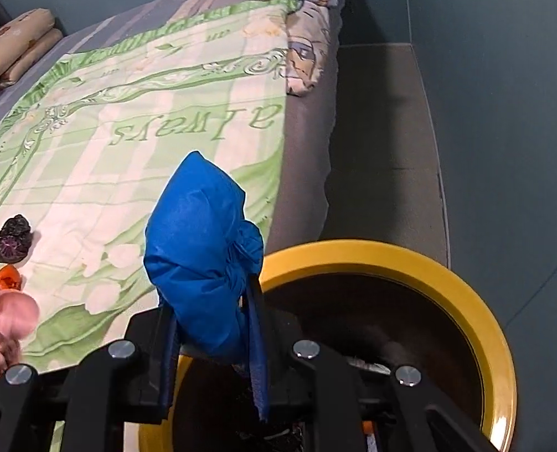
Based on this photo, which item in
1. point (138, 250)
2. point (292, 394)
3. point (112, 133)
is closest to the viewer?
point (292, 394)

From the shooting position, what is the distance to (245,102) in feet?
1.79

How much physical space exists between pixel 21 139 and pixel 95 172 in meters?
0.48

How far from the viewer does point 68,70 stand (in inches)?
38.39

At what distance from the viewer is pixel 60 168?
59.0 cm

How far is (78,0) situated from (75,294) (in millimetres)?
2063

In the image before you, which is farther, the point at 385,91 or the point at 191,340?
the point at 385,91

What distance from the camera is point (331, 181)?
1039 mm

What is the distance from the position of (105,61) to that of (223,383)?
39.80 inches

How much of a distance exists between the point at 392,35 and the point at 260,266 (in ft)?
5.71

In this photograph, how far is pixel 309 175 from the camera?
1.709 ft

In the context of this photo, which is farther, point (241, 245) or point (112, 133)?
point (112, 133)

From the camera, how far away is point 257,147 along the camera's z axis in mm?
481

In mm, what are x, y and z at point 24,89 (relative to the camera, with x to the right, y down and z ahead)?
(-1173, -635, 1171)

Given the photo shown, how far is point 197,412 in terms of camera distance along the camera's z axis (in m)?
0.26

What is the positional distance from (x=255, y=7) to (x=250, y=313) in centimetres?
89.7

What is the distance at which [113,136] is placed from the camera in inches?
23.42

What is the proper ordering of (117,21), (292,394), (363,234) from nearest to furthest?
1. (292,394)
2. (363,234)
3. (117,21)

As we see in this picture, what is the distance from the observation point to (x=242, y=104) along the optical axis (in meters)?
0.54

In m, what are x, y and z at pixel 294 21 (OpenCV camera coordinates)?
(0.058, -0.491, 0.722)

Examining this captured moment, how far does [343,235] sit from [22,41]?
78.30 inches

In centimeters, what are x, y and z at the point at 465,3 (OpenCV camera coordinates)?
(39.7, -41.3, 49.0)
